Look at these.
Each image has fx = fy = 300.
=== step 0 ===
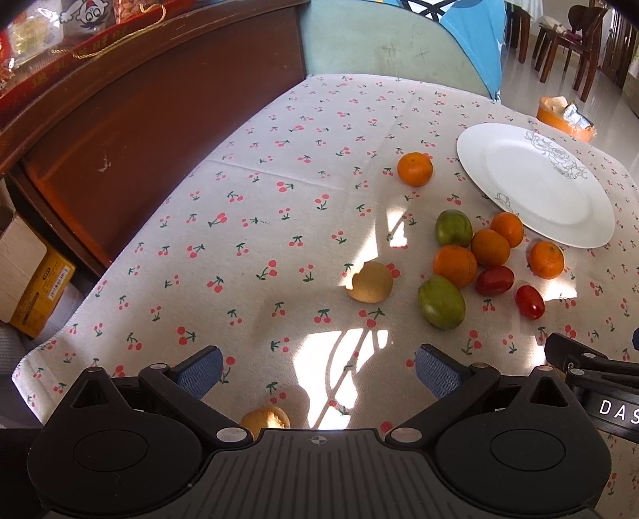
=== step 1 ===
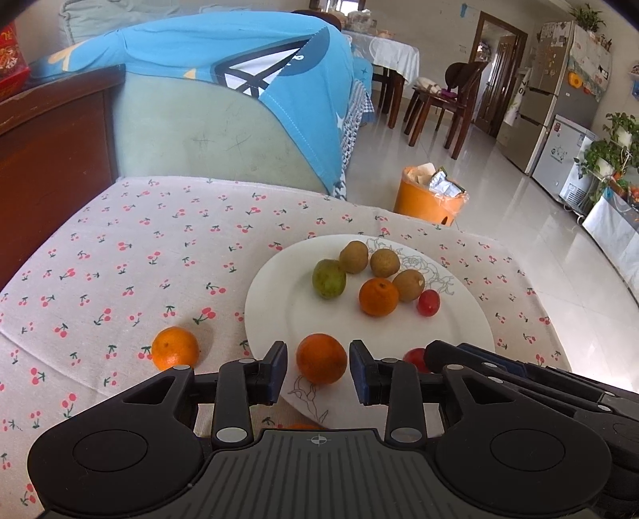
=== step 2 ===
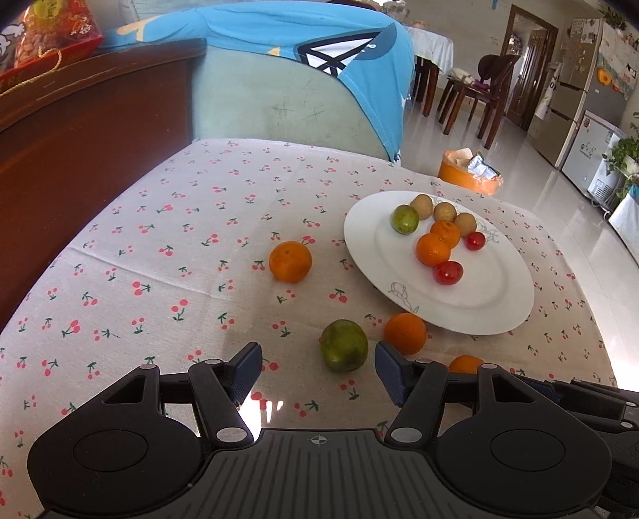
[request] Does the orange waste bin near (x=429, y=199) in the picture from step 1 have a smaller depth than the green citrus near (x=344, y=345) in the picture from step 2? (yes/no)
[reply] no
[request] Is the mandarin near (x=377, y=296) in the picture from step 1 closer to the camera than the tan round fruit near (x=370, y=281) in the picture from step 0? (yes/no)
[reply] no
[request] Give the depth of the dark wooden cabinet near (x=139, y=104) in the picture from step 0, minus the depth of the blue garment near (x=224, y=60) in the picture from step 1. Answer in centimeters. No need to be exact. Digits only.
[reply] -4
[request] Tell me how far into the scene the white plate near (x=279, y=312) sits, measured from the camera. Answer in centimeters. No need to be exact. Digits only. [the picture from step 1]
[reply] 22
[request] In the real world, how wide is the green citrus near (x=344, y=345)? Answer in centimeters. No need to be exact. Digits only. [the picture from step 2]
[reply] 3
